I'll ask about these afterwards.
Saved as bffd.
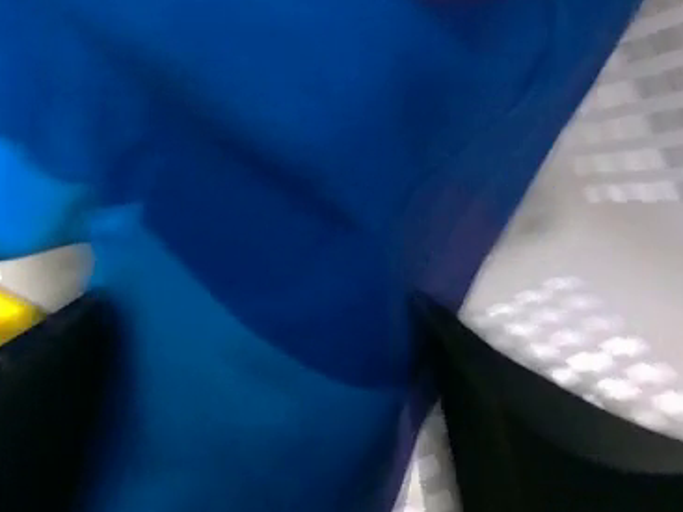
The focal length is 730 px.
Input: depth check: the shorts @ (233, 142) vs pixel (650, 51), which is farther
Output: Pixel (650, 51)
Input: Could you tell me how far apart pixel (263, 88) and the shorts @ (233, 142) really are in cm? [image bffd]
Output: 1.3 cm
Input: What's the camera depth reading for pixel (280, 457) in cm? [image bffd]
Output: 13.2 cm
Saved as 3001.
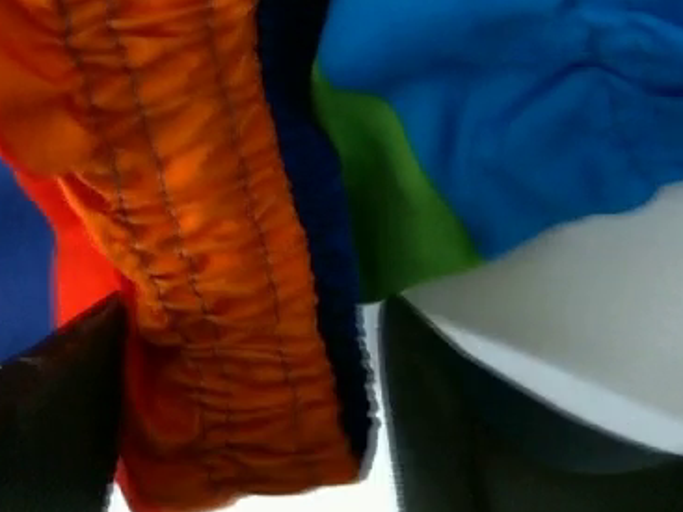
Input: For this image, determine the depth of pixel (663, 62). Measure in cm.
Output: 10.4 cm
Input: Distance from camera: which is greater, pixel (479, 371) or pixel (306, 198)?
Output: Pixel (306, 198)
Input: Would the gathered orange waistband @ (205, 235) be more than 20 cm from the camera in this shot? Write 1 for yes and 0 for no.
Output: 0
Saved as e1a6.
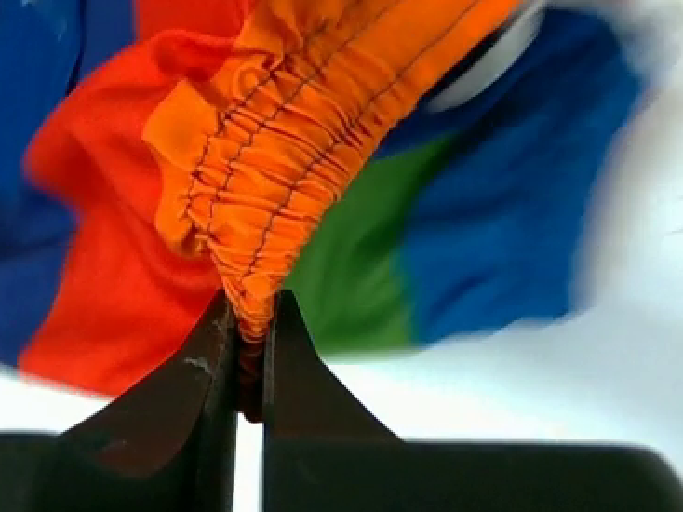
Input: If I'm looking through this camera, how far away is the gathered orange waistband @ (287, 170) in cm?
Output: 13.1 cm
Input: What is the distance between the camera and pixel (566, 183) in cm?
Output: 27.3 cm
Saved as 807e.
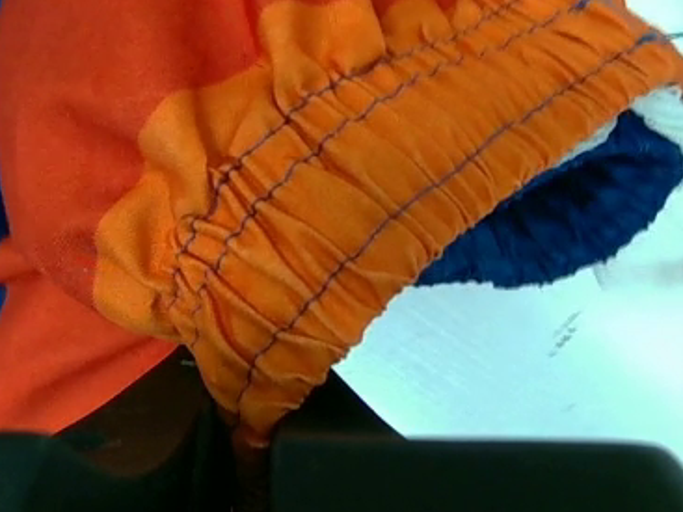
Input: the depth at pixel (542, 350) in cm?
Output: 29.3 cm
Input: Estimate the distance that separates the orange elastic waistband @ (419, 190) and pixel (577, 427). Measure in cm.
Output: 23.7 cm
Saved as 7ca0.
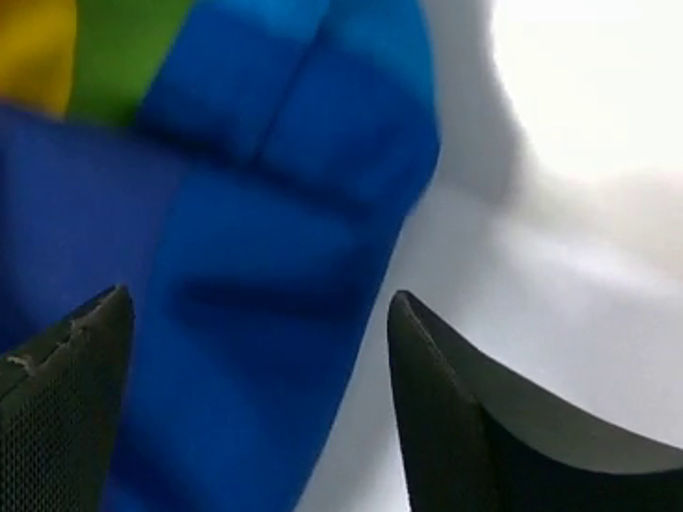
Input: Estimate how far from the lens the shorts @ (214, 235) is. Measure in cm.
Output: 16.7 cm
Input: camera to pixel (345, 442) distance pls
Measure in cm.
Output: 22.3 cm
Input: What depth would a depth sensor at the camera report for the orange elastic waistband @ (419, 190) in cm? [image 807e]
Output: 9.3 cm
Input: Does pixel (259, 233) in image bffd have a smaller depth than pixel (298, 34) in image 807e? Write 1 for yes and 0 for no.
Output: 0
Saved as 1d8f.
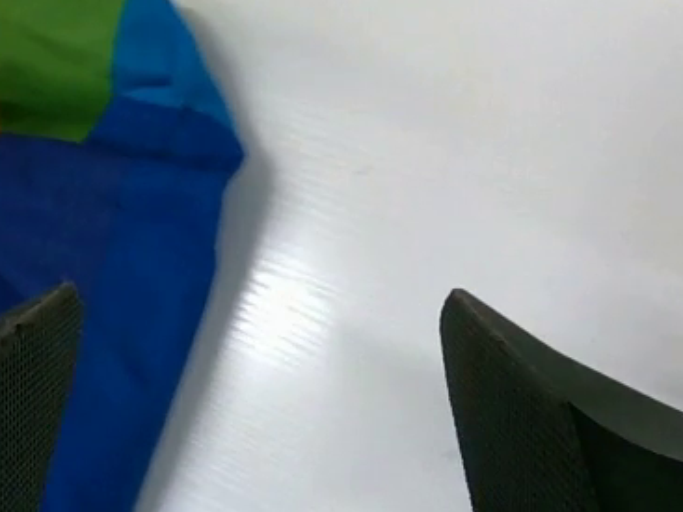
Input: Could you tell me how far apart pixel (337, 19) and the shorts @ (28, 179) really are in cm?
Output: 17.4 cm
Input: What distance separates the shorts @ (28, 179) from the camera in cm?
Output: 32.0 cm
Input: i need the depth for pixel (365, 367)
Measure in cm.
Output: 35.4 cm
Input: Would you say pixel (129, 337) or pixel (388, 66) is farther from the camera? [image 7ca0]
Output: Pixel (388, 66)
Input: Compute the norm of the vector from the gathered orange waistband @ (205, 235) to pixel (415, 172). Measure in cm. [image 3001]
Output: 3.8 cm
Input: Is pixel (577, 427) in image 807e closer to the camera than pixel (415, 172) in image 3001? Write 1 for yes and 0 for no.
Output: 0
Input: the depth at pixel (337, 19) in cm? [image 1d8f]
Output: 37.4 cm
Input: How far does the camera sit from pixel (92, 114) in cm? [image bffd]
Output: 16.4 cm
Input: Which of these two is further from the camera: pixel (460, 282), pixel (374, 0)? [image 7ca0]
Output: Pixel (460, 282)
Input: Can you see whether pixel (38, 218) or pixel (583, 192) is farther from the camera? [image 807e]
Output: Pixel (583, 192)
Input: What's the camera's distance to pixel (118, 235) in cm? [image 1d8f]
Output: 31.9 cm
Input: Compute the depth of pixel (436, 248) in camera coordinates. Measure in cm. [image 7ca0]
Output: 19.8 cm
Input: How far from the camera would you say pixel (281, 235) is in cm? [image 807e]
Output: 9.1 cm
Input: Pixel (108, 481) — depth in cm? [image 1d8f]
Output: 32.5 cm
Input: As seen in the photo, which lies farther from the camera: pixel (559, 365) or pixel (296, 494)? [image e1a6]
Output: Pixel (559, 365)
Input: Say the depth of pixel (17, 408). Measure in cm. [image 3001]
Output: 8.5 cm
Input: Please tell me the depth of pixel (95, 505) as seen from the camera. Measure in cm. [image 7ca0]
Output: 12.3 cm
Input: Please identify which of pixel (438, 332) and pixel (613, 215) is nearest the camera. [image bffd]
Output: Pixel (438, 332)
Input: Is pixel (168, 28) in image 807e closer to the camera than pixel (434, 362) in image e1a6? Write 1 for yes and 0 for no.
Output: 1
